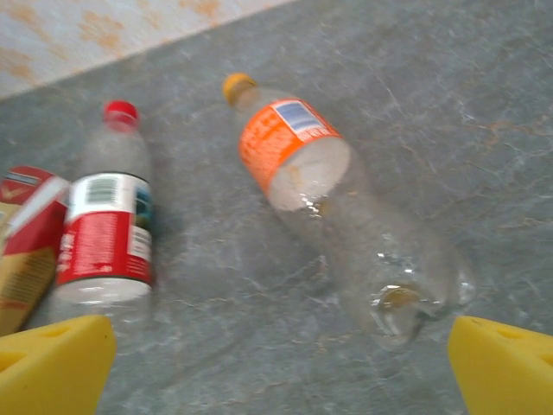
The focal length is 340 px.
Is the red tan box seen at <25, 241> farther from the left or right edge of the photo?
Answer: Right.
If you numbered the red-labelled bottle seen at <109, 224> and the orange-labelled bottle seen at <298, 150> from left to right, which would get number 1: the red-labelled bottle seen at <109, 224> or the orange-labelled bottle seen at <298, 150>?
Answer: The red-labelled bottle.
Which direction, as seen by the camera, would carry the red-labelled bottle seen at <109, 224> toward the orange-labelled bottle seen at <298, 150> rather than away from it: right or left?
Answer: Right.
